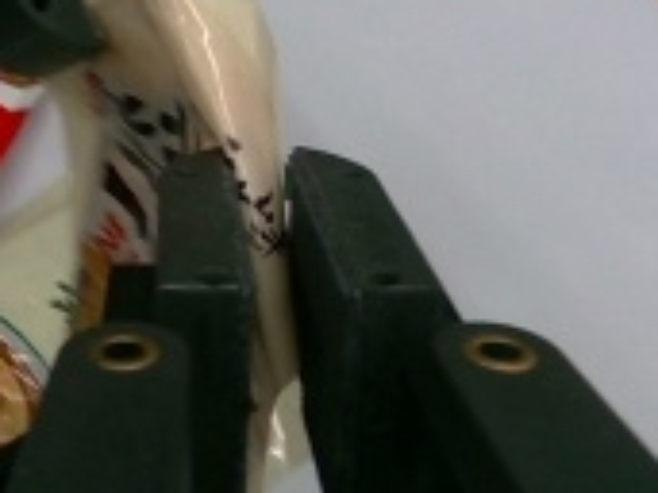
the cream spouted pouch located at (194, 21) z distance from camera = 100 mm
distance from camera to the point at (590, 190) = 364 mm
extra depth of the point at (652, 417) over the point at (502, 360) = 238 mm
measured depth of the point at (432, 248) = 324 mm
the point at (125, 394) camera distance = 60 mm
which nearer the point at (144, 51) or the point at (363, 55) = The point at (144, 51)
